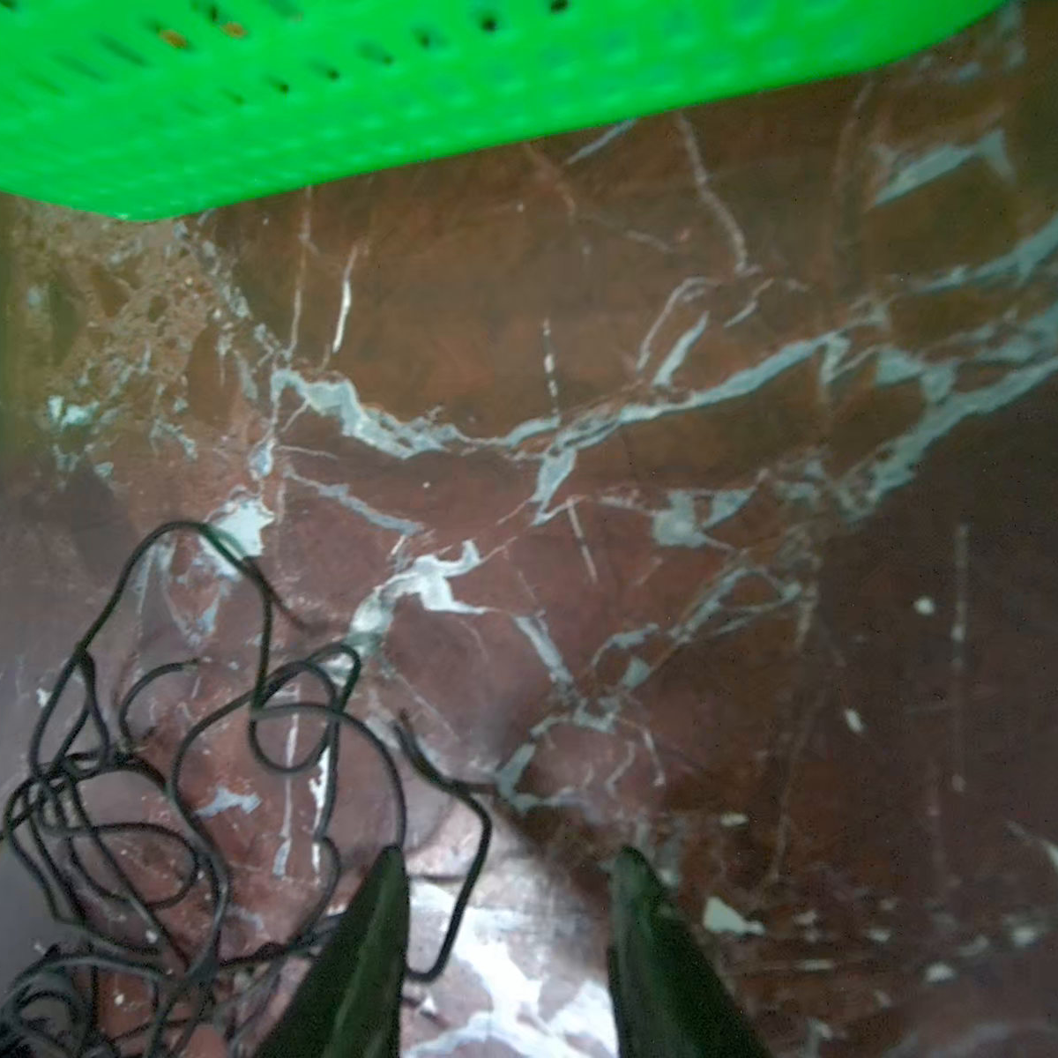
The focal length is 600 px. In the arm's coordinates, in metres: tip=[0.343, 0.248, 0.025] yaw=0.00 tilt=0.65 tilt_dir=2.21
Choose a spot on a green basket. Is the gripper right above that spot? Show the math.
Green basket: at (179, 145)
Spot straight below the gripper: (528, 832)
Gap right in the picture ≈ -0.045 m
Gap up in the picture ≈ 0.108 m
Picture right, in the arm's axes = (cos(yaw), sin(yaw)) = (cos(0.00), sin(0.00)) = (1.000, 0.000)
Picture up, in the arm's axes = (-sin(yaw), cos(yaw)) = (0.000, 1.000)
Move = gap right * picture right + gap up * picture up = -0.045 * (1.000, 0.000) + 0.108 * (0.000, 1.000) = (-0.045, 0.108) m
Target = tip + move = (0.343, 0.248) + (-0.045, 0.108) = (0.298, 0.356) m
Distance to move = sqrt((-0.045)^2 + 0.108^2) = 0.117 m
Lined up (within 0.02 m)? 0.117 >= 0.02, so no
